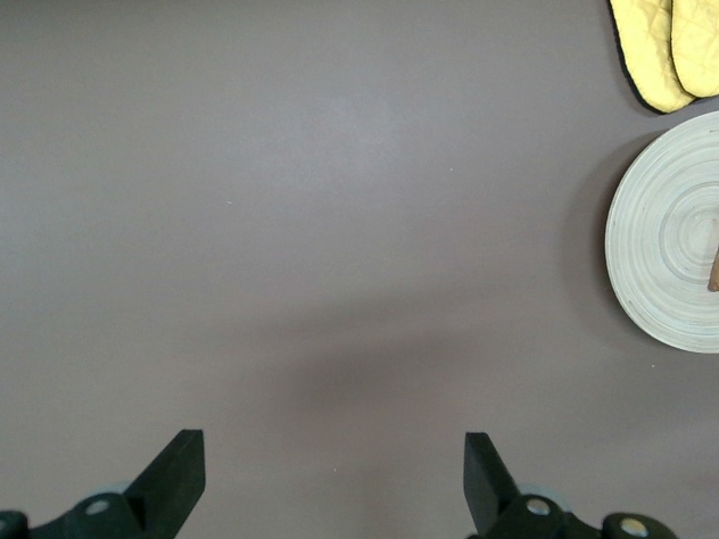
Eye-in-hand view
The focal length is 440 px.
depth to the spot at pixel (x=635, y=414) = 60 centimetres
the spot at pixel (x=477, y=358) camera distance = 58 centimetres
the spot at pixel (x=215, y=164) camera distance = 55 centimetres
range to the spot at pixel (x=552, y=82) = 54 centimetres
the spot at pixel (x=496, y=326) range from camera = 58 centimetres
